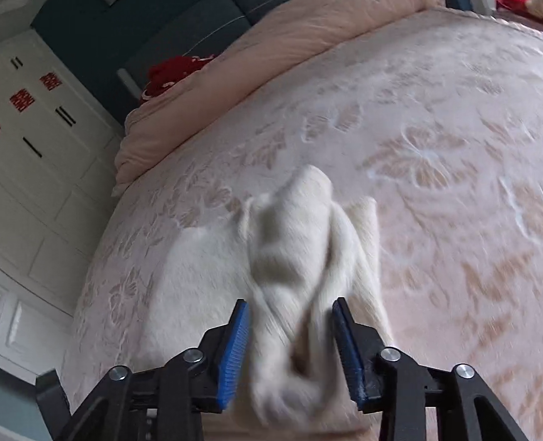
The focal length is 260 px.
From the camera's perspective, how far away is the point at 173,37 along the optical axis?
4.363ft

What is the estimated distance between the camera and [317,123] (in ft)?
1.478

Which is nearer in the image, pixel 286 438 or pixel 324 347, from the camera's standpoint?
pixel 324 347

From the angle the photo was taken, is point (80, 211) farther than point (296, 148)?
Yes

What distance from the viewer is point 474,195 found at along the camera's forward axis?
0.652ft

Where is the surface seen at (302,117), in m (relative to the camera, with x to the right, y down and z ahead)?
(0.060, -0.214, 0.501)

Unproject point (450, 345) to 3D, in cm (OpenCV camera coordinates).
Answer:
(13.1, 9.0, 13.9)

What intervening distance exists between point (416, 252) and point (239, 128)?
57.7 centimetres

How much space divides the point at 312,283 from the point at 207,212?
0.338m

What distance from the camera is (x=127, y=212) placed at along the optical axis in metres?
0.804

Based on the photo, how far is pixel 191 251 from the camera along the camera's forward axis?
26.9 cm

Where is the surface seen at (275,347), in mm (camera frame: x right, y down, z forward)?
(2, 76, 142)

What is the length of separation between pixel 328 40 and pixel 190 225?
2.793 ft

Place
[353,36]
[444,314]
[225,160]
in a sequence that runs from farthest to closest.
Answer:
[353,36] > [225,160] > [444,314]

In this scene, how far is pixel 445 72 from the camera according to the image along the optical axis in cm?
35.8

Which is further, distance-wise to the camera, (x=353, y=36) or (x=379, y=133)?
(x=353, y=36)

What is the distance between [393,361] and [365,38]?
40.38 inches

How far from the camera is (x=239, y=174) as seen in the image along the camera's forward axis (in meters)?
0.480

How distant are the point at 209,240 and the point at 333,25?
0.986 metres

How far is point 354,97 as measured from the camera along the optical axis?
0.452m

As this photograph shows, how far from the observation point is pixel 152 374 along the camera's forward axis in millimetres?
65

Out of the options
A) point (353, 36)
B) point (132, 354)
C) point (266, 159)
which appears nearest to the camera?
point (132, 354)

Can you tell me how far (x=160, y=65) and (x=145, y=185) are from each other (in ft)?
2.541
